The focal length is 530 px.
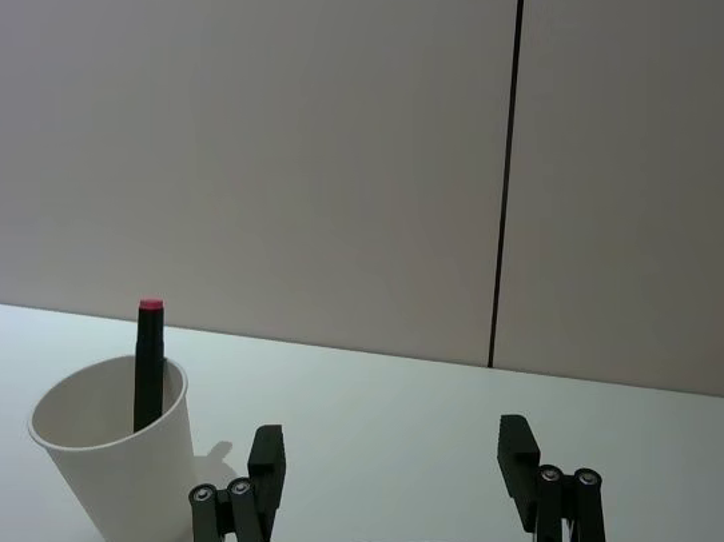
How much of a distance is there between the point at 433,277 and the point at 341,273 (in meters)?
0.093

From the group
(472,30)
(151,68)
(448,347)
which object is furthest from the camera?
(448,347)

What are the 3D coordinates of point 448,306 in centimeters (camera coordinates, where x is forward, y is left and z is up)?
(51.2, -8.4, -3.5)

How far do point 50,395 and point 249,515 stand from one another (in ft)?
0.847

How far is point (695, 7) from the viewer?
1.131 ft

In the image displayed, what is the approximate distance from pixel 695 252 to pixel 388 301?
273 millimetres

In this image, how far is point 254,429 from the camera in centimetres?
46.6

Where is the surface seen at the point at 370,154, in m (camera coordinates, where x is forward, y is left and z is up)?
(0.461, -0.008, 0.102)

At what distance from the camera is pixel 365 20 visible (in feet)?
1.347

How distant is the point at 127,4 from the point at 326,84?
186 mm

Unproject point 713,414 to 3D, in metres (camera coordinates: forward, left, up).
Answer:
(0.461, -0.320, -0.131)

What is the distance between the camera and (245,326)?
23.50 inches

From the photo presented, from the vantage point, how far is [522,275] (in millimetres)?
474

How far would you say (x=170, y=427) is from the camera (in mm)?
319

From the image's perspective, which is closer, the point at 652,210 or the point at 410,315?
the point at 652,210

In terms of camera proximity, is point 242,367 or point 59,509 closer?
point 59,509

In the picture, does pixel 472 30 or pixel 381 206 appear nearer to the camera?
pixel 472 30

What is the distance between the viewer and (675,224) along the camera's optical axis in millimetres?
415

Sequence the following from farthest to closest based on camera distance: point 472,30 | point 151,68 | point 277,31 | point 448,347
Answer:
point 448,347 > point 151,68 > point 277,31 > point 472,30

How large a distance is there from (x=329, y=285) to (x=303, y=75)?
20.2 cm

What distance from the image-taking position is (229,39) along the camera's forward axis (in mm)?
448

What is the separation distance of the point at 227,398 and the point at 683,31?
0.477 m

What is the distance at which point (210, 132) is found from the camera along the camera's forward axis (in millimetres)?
494
